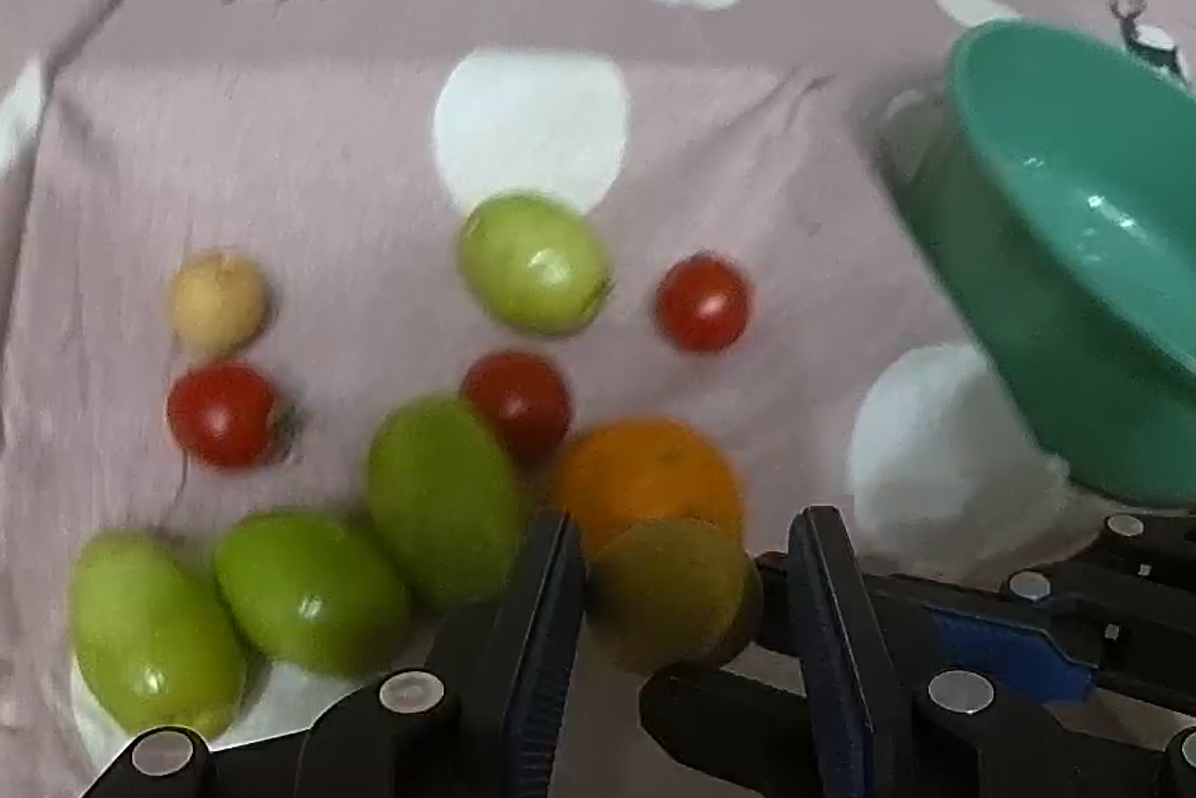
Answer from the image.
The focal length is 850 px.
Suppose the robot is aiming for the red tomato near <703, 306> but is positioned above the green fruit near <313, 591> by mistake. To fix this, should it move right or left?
right
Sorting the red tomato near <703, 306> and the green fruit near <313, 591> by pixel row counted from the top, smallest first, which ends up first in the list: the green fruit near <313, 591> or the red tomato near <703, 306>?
the red tomato
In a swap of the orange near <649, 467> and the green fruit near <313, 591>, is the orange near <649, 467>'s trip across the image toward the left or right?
left
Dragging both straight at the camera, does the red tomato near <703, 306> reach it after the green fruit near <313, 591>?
yes
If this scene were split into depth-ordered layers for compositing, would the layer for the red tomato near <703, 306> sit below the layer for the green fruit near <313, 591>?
yes
